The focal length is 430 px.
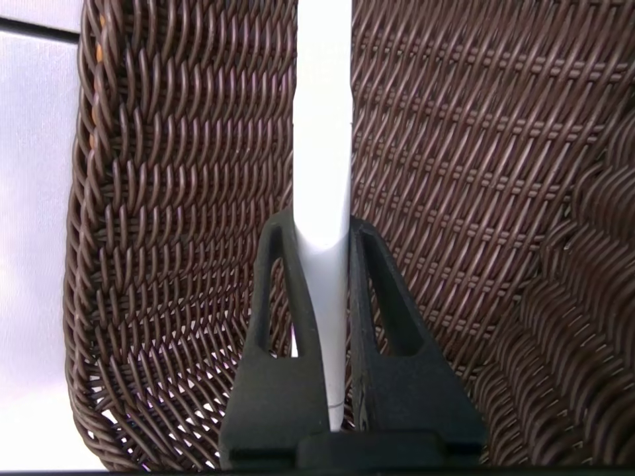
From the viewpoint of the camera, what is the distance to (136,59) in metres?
0.144

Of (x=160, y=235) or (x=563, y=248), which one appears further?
(x=160, y=235)

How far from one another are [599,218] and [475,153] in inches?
2.07

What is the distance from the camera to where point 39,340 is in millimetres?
192

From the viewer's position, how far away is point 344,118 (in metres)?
0.151

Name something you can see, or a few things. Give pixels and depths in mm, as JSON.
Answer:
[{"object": "white rod", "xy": [322, 132], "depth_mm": 150}]

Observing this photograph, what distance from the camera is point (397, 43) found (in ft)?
0.611

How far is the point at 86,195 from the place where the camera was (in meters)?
0.155

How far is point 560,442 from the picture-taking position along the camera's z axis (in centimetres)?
11.4

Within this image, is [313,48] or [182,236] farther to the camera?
[182,236]

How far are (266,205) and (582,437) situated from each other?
0.556ft

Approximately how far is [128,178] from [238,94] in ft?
0.197

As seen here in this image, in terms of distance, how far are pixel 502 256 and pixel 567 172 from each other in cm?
4.0

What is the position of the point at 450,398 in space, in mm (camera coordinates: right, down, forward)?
(30, 36, 97)

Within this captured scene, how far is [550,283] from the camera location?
0.519 feet

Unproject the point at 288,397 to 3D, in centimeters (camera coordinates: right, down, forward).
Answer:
(-0.7, 3.7, 9.7)

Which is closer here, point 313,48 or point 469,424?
point 469,424

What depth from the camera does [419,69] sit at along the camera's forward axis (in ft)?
0.605
